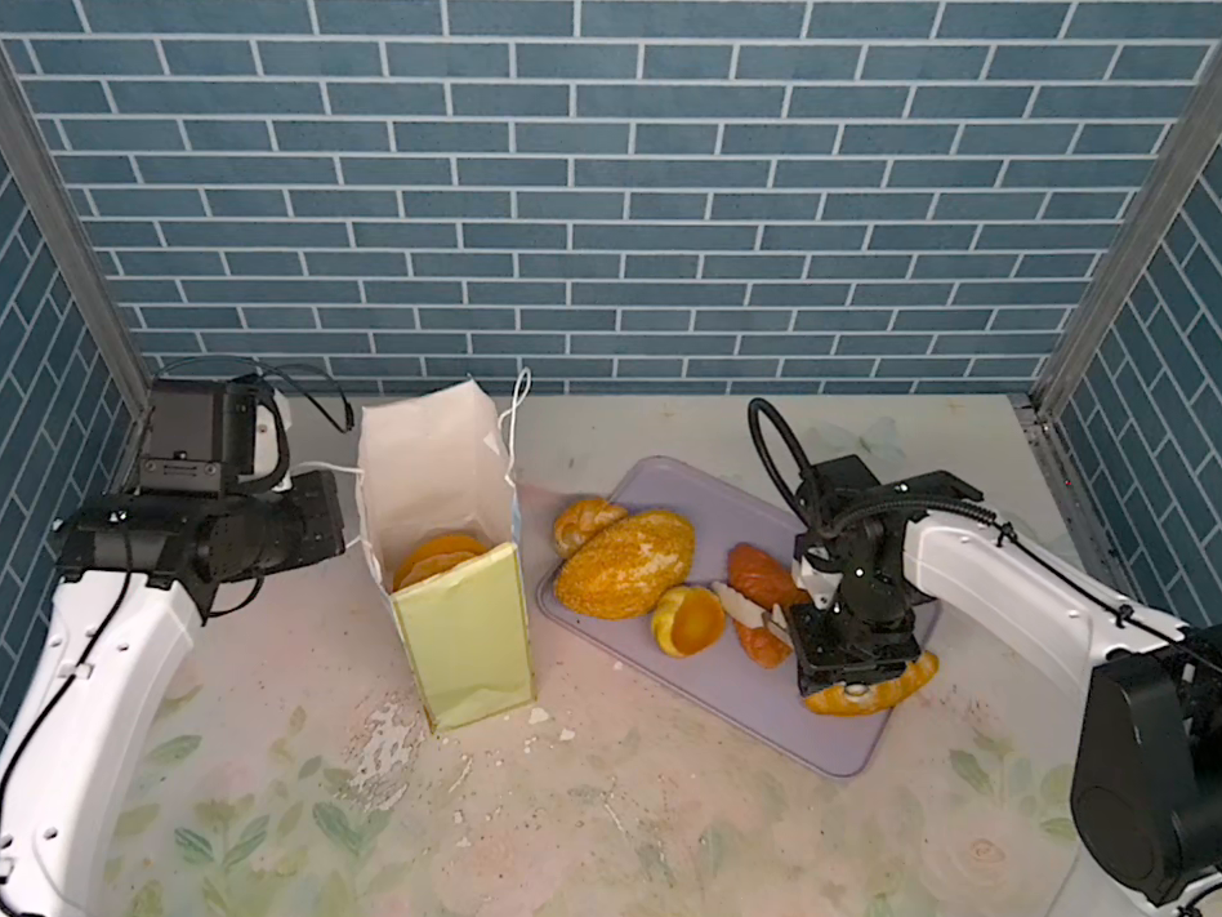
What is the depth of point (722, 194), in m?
1.056
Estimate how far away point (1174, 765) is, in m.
0.487
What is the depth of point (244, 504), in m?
0.634
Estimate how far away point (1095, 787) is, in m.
0.512
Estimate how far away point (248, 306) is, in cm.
118.3
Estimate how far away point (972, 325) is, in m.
1.195
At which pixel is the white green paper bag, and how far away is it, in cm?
(437, 463), 93.2 cm
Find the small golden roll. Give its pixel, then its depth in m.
(576, 525), 1.043 m
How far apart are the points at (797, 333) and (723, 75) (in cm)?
36.3
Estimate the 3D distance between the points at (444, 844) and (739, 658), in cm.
35.1
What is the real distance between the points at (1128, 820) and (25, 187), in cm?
112.7
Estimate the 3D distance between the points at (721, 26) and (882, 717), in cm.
69.5
